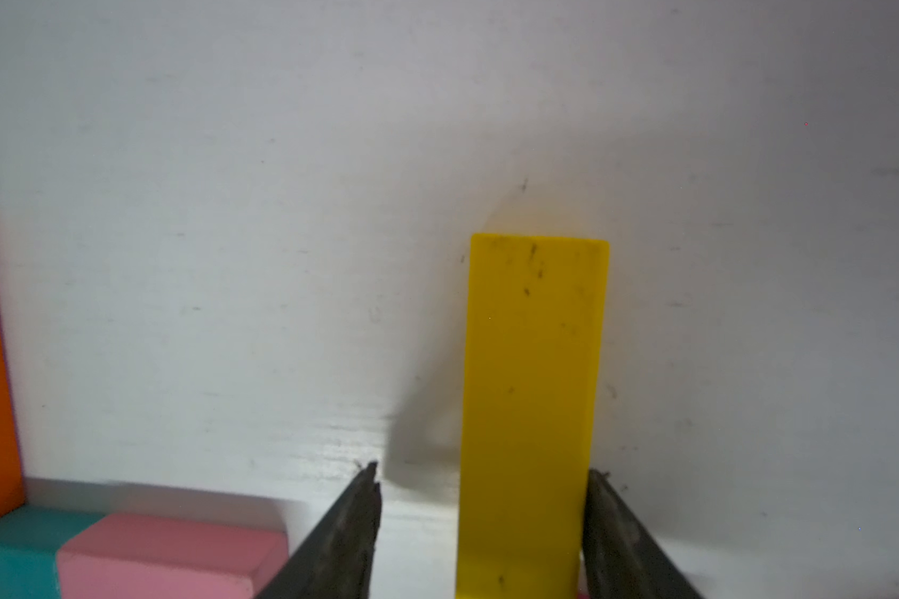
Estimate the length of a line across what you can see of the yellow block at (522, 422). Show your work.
Actual size ≈ 3.0 cm
Edges: (463, 420), (591, 426)
Apparent size = √((591 − 463)² + (426 − 420)²) = 128 px
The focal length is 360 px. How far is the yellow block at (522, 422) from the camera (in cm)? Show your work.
Depth = focal length × actual size / apparent size = 360 × 3.0 / 128 = 8.4 cm
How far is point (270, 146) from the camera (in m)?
0.09
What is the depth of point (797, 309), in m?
0.09
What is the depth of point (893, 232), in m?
0.08
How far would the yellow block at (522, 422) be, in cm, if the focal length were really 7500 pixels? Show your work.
Depth = focal length × actual size / apparent size = 7500 × 3.0 / 128 = 175.8 cm
